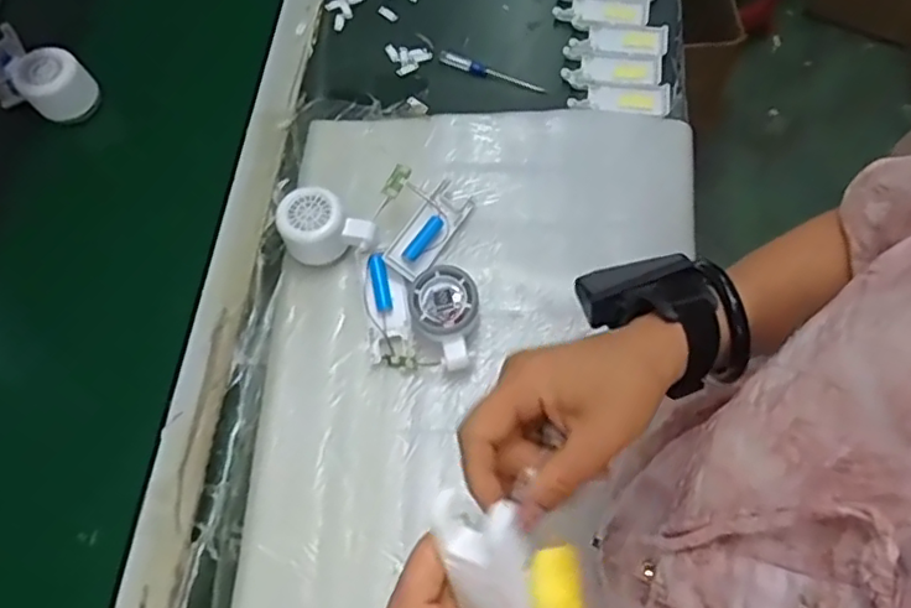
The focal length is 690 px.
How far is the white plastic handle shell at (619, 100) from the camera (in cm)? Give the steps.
Edge pixels: (567, 100), (671, 100)
Physical size across the line of sight ≈ 10.9 cm
Size in pixels = 671 - 567 = 104 px
Distance from the camera = focal length · physical size / size in pixels = 690 · 10.9 / 104 = 72.3 cm
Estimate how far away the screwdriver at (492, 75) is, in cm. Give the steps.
Edge pixels: (438, 55), (544, 94)
Physical size across the line of sight ≈ 12.2 cm
Size in pixels = √((544 - 438)² + (94 - 55)²) = 113 px
Distance from the camera = focal length · physical size / size in pixels = 690 · 12.2 / 113 = 74.5 cm
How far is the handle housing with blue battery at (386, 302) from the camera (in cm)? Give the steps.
Edge pixels: (379, 252), (396, 366)
Physical size across the line of sight ≈ 10.1 cm
Size in pixels = √((396 - 379)² + (366 - 252)²) = 115 px
Distance from the camera = focal length · physical size / size in pixels = 690 · 10.1 / 115 = 60.6 cm
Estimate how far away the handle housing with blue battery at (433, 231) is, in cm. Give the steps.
Edge pixels: (470, 199), (406, 281)
Physical size across the line of sight ≈ 9.6 cm
Size in pixels = √((470 - 406)² + (281 - 199)²) = 104 px
Distance from the camera = focal length · physical size / size in pixels = 690 · 9.6 / 104 = 63.7 cm
